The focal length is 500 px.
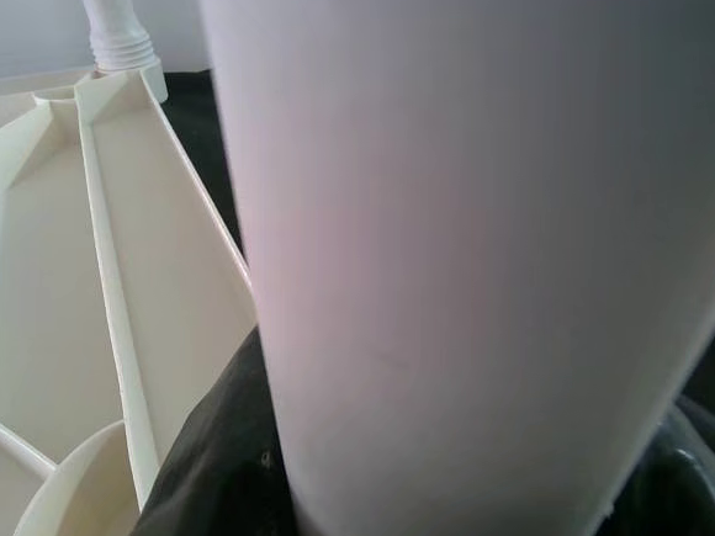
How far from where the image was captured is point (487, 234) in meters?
0.04

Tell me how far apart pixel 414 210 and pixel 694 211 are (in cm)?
2.4

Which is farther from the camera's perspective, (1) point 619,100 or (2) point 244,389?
(2) point 244,389

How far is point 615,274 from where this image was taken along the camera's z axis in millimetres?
45

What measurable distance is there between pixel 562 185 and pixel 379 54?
1.9cm

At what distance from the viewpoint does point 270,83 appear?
1.80 inches

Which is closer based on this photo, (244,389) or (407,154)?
(407,154)

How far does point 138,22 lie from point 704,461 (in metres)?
0.44

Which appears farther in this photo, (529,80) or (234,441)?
(234,441)

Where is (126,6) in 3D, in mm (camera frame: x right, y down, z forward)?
(-174, -197, 376)

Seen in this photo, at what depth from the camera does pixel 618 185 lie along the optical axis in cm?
4.1

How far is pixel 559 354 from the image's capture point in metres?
0.05

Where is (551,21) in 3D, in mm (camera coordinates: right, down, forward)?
(14, -18, 36)

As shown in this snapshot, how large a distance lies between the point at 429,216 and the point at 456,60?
0.01 meters

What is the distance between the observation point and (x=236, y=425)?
0.06m

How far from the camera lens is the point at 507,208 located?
0.04 metres

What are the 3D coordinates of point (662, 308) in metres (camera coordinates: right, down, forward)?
(0.030, 0.004, 0.048)

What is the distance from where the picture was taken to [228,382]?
0.07m

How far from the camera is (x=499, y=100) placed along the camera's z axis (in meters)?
0.04

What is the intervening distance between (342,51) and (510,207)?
0.064 feet

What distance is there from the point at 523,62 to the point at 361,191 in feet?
0.06
